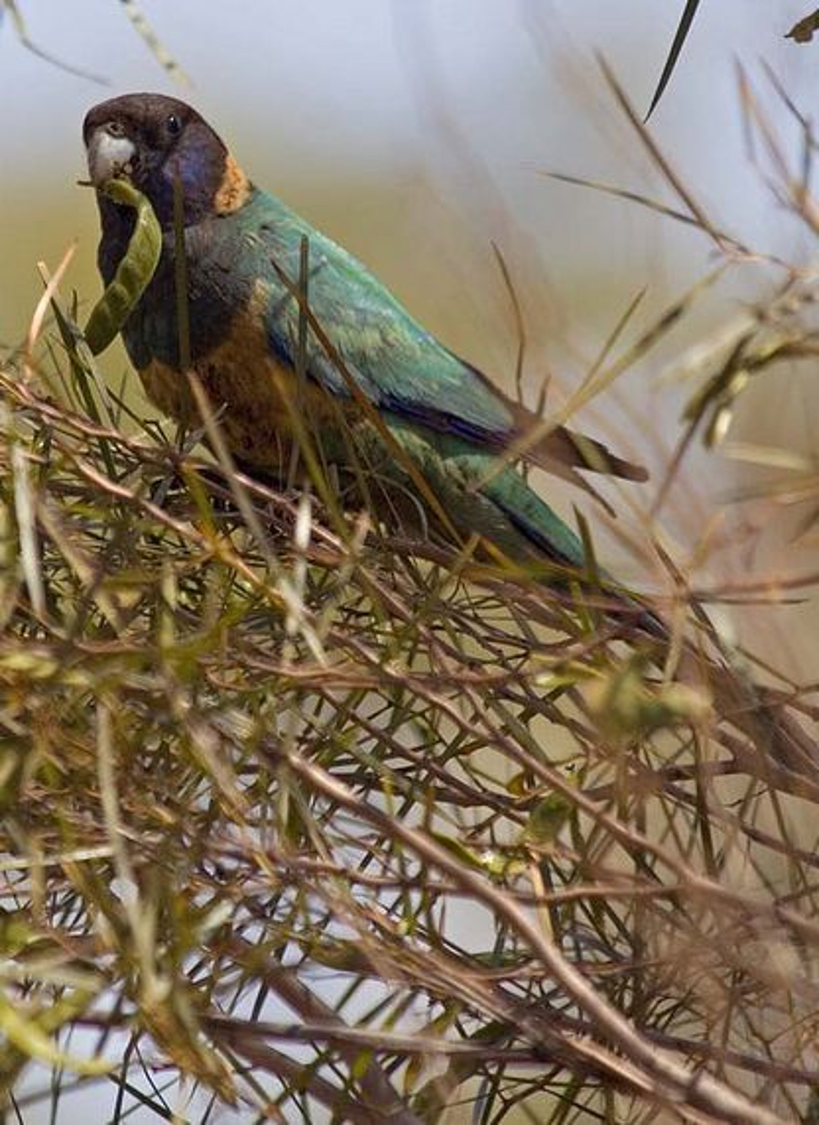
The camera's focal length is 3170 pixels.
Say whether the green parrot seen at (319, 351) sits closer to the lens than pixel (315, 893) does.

No.

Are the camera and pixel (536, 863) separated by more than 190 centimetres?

No.

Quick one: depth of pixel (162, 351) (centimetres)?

125.5 centimetres.

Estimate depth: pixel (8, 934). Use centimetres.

84.4 centimetres.

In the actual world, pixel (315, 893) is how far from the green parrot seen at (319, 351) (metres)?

0.432 metres.

